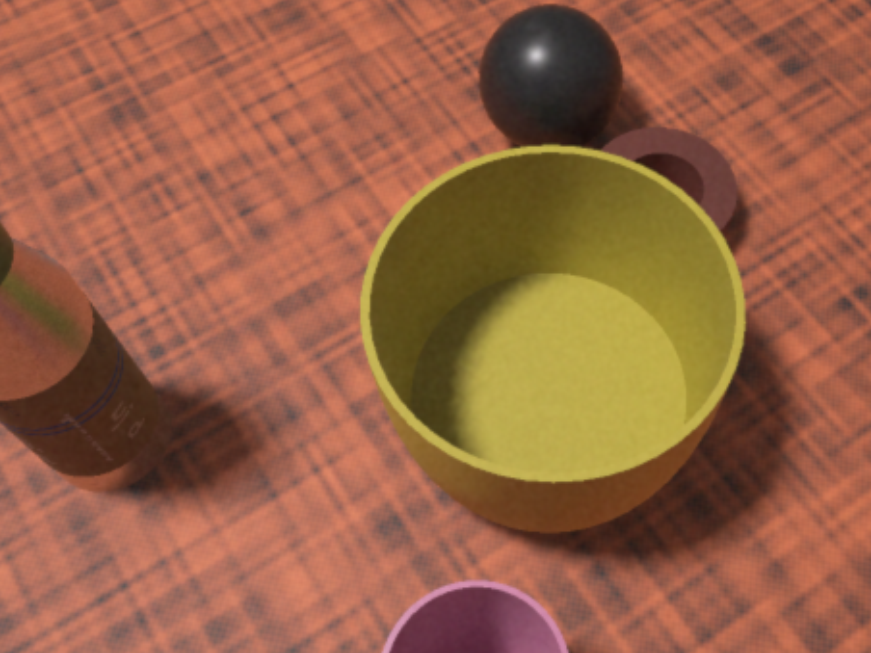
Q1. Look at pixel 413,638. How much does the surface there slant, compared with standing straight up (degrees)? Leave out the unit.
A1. 6

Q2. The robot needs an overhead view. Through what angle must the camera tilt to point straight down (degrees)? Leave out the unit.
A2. 28

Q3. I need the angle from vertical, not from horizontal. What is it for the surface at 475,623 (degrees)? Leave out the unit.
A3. 9

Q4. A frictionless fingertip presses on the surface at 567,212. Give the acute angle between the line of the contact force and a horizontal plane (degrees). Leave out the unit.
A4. 4

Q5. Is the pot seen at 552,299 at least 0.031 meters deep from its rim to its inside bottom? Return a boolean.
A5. True

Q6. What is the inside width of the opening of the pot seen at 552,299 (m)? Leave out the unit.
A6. 0.110

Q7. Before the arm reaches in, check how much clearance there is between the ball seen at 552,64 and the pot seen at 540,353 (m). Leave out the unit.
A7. 0.039

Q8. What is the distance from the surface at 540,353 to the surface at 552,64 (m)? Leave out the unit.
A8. 0.106

